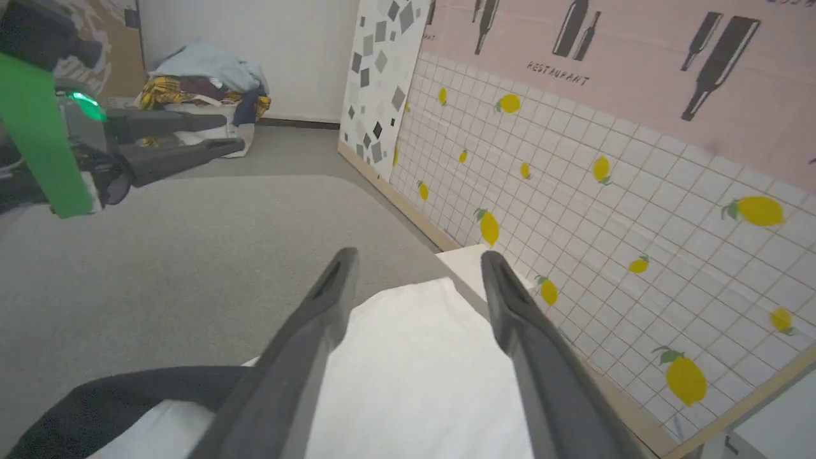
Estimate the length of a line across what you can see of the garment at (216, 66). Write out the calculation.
Actual span ≈ 46.4 cm
Edges: (166, 57), (263, 75)
Apparent span = sqrt((263 - 166)^2 + (75 - 57)^2) = 99 px
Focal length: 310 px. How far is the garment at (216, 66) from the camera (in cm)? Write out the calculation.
Depth = focal length * actual span / apparent span = 310 * 46.4 / 99 = 145.3 cm
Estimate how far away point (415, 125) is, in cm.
127.0
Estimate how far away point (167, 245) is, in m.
0.364
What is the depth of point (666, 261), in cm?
66.0
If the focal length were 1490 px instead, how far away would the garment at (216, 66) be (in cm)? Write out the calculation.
Depth = focal length * actual span / apparent span = 1490 * 46.4 / 99 = 698.3 cm
